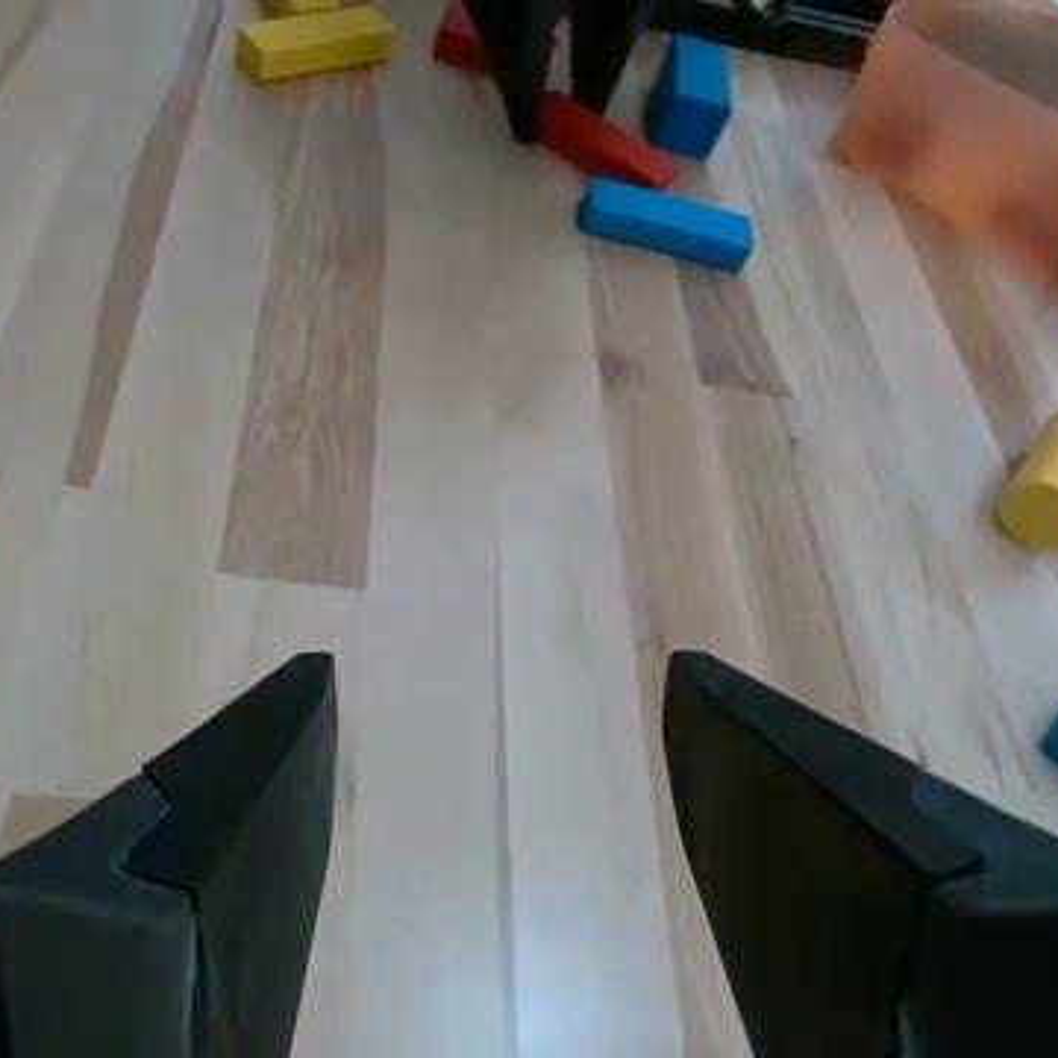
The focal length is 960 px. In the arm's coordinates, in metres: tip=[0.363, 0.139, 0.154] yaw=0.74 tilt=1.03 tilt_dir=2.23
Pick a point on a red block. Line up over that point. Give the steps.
Red block: at (583, 136)
Spot straight below the gripper: (354, 1002)
Error right in the image ≈ 0.092 m
Error up in the image ≈ 0.375 m
Image right, in the arm's axes = (cos(yaw), sin(yaw)) = (cos(0.74), sin(0.74)) = (0.738, 0.674)
Image up, in the arm's axes = (-sin(yaw), cos(yaw)) = (-0.674, 0.738)
Move = error right * image right + error up * image up = 0.092 * (0.738, 0.674) + 0.375 * (-0.674, 0.738) = (-0.185, 0.339) m
Target = tip + move = (0.363, 0.139) + (-0.185, 0.339) = (0.178, 0.478) m
Distance to move = sqrt((-0.185)^2 + 0.339^2) = 0.386 m
Already lined up (within 0.02 m)? 0.386 >= 0.02, so no
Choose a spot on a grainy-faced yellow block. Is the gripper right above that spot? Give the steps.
Grainy-faced yellow block: at (1053, 498)
Spot straight below the gripper: (354, 1002)
Error right in the image ≈ 0.251 m
Error up in the image ≈ 0.174 m
Image right, in the arm's axes = (cos(yaw), sin(yaw)) = (cos(0.74), sin(0.74)) = (0.738, 0.674)
Image up, in the arm's axes = (-sin(yaw), cos(yaw)) = (-0.674, 0.738)
Move = error right * image right + error up * image up = 0.251 * (0.738, 0.674) + 0.174 * (-0.674, 0.738) = (0.068, 0.298) m
Target = tip + move = (0.363, 0.139) + (0.068, 0.298) = (0.431, 0.437) m
Distance to move = sqrt(0.068^2 + 0.298^2) = 0.306 m
Lined up (within 0.02 m)? 0.306 >= 0.02, so no
